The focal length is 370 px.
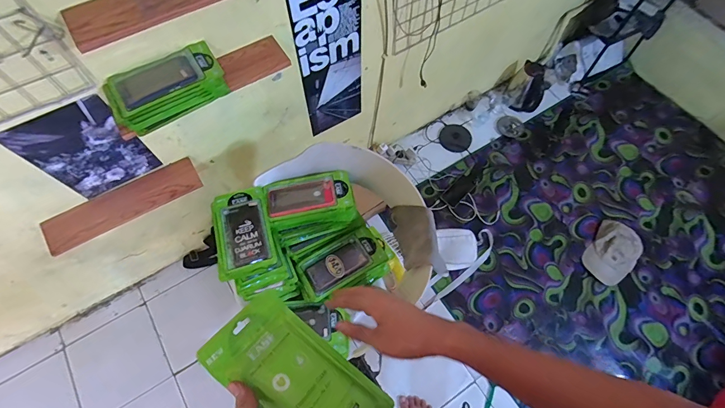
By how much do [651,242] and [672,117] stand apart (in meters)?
0.720

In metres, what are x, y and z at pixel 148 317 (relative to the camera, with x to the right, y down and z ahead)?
(-0.798, 0.421, 1.373)

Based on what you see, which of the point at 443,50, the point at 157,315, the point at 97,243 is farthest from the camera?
the point at 443,50

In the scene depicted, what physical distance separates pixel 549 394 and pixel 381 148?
1.262 m

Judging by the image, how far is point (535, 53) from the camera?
1.749 meters

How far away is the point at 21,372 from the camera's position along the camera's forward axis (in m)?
1.287

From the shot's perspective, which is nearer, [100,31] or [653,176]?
[100,31]

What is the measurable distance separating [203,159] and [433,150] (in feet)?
3.235

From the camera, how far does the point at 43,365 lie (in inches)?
51.30

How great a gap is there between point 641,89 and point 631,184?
1.931 ft

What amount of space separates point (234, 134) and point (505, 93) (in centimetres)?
132.8

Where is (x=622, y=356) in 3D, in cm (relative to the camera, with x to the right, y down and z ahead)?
(92.7, 54.2, 131.3)

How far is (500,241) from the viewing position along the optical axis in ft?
4.975

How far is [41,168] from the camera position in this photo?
82.3cm

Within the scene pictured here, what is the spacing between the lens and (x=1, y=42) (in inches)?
23.96

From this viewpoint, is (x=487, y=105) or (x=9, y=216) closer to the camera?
(x=9, y=216)

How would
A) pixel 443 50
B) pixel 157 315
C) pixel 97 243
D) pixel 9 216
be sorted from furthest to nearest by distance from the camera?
pixel 443 50 → pixel 157 315 → pixel 97 243 → pixel 9 216

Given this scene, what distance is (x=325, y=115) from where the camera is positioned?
4.119ft

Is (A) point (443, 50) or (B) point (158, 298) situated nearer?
(B) point (158, 298)

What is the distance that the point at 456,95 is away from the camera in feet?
5.815

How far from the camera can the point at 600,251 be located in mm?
1494

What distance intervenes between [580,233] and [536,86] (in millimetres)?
695

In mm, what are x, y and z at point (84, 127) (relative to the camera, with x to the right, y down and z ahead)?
(-609, -168, 807)
